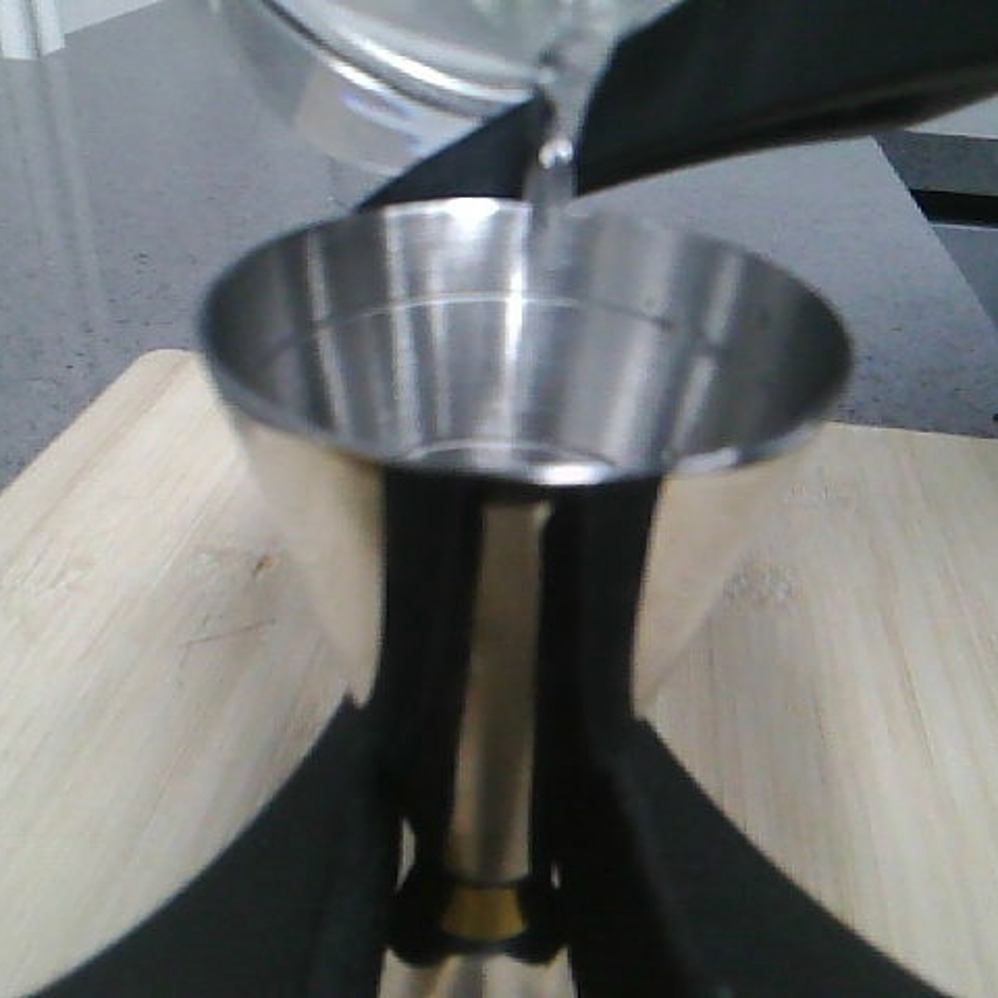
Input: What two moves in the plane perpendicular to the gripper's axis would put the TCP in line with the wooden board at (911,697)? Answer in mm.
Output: 90 mm to the right, 51 mm down
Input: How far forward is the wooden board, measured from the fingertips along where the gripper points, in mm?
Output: 86 mm
